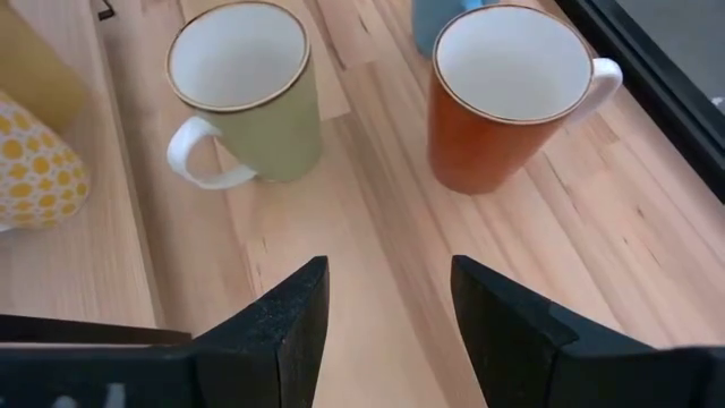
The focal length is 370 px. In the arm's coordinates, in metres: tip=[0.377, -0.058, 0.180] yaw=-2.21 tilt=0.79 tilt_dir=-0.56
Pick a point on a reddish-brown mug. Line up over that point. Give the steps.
Reddish-brown mug: at (519, 83)
Where the gripper would land: (396, 333)
Error right in the image ≈ 0.077 m
Error up in the image ≈ 0.128 m
Image right, in the arm's axes = (cos(yaw), sin(yaw)) = (cos(-2.21), sin(-2.21)) = (-0.597, -0.803)
Image up, in the arm's axes = (-sin(yaw), cos(yaw)) = (0.803, -0.597)
Move = error right · image right + error up · image up = 0.077 · (-0.597, -0.803) + 0.128 · (0.803, -0.597) = (0.057, -0.138) m
Goal = tip + move = (0.377, -0.058) + (0.057, -0.138) = (0.434, -0.196) m
Length of the move = √(0.057² + (-0.138)²) = 0.149 m
Already lined up (within 0.02 m)? 0.149 ≥ 0.02, so no
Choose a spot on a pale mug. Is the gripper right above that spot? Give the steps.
Pale mug: at (240, 61)
Where the gripper would land: (396, 333)
Error right in the image ≈ -0.105 m
Error up in the image ≈ 0.172 m
Image right, in the arm's axes = (cos(yaw), sin(yaw)) = (cos(-2.21), sin(-2.21)) = (-0.597, -0.803)
Image up, in the arm's axes = (-sin(yaw), cos(yaw)) = (0.803, -0.597)
Move = error right · image right + error up · image up = -0.105 · (-0.597, -0.803) + 0.172 · (0.803, -0.597) = (0.201, -0.018) m
Goal = tip + move = (0.377, -0.058) + (0.201, -0.018) = (0.578, -0.076) m
Length of the move = √(0.201² + (-0.018)²) = 0.202 m
Lined up (within 0.02 m)? 0.202 ≥ 0.02, so no
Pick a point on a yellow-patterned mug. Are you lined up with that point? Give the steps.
Yellow-patterned mug: at (43, 175)
Where the gripper would land: (396, 333)
Error right in the image ≈ -0.233 m
Error up in the image ≈ 0.090 m
Image right, in the arm's axes = (cos(yaw), sin(yaw)) = (cos(-2.21), sin(-2.21)) = (-0.597, -0.803)
Image up, in the arm's axes = (-sin(yaw), cos(yaw)) = (0.803, -0.597)
Move = error right · image right + error up · image up = -0.233 · (-0.597, -0.803) + 0.090 · (0.803, -0.597) = (0.211, 0.133) m
Goal = tip + move = (0.377, -0.058) + (0.211, 0.133) = (0.588, 0.075) m
Length of the move = √(0.211² + 0.133²) = 0.249 m
Lined up (within 0.02 m)? 0.249 ≥ 0.02, so no
